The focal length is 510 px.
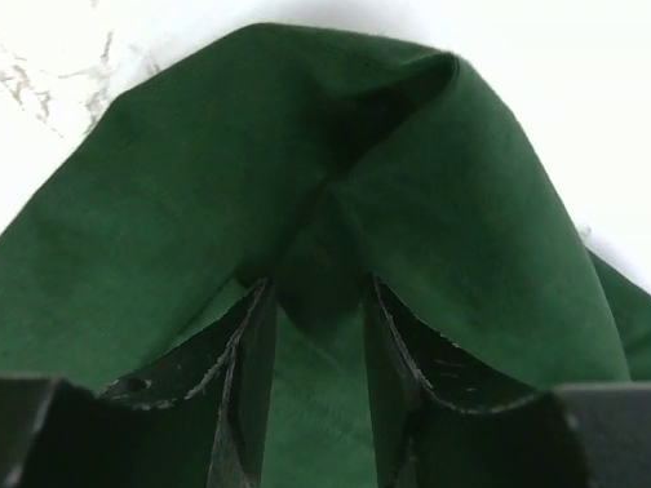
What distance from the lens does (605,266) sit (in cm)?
15.9

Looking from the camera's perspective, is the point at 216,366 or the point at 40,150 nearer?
the point at 216,366

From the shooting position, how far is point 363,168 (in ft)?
0.46

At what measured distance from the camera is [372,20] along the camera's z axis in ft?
0.47

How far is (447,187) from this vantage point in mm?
130

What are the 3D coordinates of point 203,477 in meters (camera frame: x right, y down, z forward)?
(-0.015, 0.029, 0.064)

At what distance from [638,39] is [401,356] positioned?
5.29 inches

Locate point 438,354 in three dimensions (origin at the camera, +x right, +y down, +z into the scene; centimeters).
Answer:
(2.0, 2.0, 9.1)

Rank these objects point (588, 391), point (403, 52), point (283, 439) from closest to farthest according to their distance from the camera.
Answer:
1. point (588, 391)
2. point (403, 52)
3. point (283, 439)

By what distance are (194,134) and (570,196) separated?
12.0 centimetres

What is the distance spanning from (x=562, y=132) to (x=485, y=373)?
0.11m

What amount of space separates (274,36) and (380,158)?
0.141 feet

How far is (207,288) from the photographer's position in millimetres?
157

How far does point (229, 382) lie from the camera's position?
0.08 metres

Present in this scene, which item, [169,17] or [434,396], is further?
[169,17]

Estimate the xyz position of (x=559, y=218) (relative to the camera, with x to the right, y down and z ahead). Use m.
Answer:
(0.061, -0.007, 0.131)

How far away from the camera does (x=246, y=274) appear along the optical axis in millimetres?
157

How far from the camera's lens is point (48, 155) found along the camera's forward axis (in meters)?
0.14

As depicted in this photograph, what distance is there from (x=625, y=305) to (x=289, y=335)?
4.17 inches

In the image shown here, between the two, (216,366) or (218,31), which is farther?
(218,31)

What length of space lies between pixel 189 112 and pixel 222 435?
0.322 feet

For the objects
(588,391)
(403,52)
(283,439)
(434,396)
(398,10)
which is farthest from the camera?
(283,439)

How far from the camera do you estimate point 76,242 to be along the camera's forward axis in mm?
149
